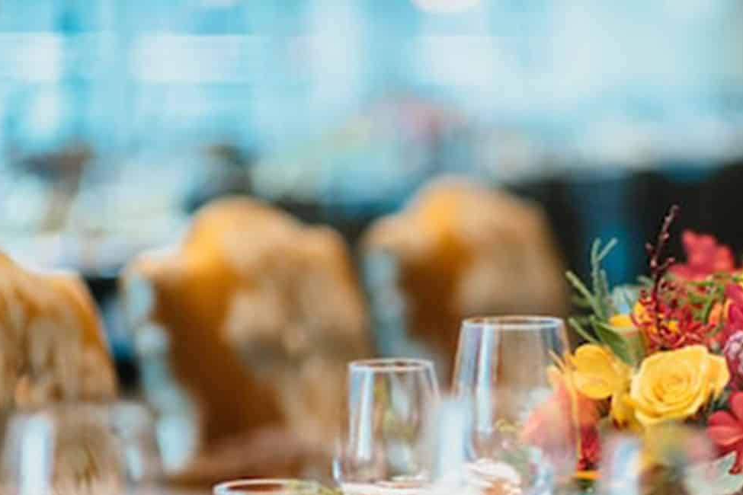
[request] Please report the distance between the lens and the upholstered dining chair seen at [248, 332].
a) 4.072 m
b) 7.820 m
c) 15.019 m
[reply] a
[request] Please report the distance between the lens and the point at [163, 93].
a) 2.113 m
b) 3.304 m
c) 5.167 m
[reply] c
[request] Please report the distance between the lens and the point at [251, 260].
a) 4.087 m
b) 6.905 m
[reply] a
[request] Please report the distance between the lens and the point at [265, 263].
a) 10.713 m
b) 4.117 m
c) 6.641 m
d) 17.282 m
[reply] b
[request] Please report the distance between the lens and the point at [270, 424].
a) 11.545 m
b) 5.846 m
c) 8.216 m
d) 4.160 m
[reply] d
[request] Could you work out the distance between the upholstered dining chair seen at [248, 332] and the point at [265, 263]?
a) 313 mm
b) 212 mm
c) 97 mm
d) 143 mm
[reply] c
